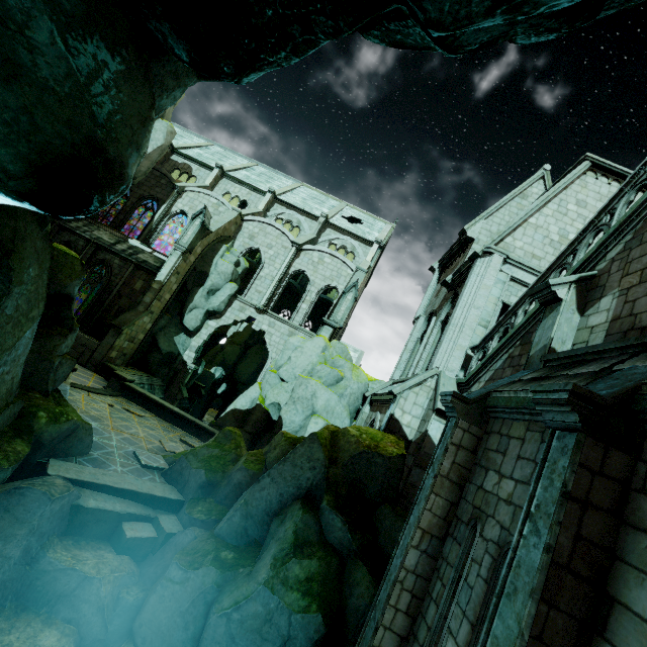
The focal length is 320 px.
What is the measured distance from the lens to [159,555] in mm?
8164

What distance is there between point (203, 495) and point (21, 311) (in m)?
6.85

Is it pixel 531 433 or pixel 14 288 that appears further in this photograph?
pixel 14 288

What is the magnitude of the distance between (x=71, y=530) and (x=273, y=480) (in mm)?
4718

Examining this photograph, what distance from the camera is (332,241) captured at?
105ft

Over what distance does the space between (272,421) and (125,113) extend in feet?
53.3

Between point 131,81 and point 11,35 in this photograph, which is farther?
point 131,81

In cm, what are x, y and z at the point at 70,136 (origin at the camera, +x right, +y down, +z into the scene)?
(-358, -264, 458)

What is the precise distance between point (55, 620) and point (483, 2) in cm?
1131

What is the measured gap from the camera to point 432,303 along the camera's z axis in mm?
19469

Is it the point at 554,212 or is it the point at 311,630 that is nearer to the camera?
the point at 311,630

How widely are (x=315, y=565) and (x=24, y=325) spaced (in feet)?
26.8

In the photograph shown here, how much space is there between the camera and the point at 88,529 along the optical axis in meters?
7.79

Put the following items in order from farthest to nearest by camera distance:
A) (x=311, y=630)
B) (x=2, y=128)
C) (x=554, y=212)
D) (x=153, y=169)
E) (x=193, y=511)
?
1. (x=153, y=169)
2. (x=554, y=212)
3. (x=193, y=511)
4. (x=311, y=630)
5. (x=2, y=128)

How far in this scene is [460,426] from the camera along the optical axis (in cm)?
639

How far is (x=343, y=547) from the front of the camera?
734 centimetres

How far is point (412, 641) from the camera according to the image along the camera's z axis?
5418 mm

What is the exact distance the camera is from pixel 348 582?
6871mm

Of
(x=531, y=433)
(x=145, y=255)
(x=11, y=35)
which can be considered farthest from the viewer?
(x=145, y=255)

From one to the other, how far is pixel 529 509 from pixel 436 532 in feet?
9.48

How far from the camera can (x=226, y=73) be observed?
548 cm

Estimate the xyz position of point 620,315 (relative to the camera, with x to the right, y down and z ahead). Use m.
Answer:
(5.41, -0.14, 5.90)

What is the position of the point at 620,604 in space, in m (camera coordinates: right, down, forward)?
(2.66, 2.51, 2.90)
